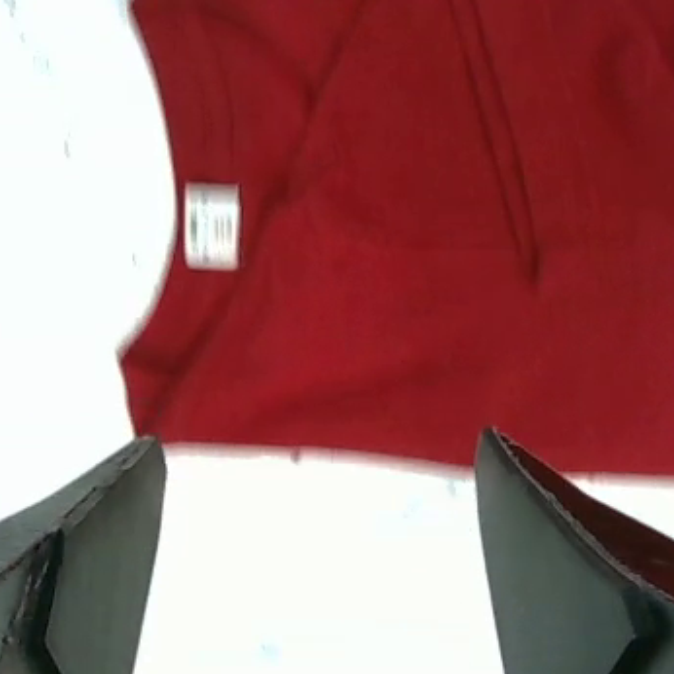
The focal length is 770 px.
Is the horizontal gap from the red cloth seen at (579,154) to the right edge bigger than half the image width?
no
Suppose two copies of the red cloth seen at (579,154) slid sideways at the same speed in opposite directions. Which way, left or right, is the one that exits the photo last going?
left
